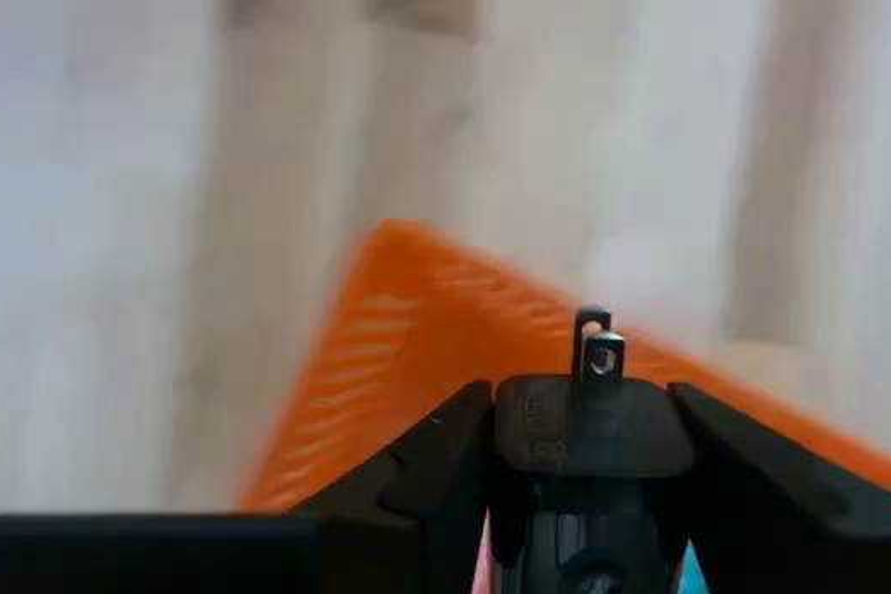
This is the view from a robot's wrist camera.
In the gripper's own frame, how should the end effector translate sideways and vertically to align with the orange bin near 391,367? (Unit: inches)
It's 2 inches to the left and 1 inch down.
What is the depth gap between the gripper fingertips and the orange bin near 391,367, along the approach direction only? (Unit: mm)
67 millimeters from the fingertips.
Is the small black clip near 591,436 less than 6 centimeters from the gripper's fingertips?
Yes
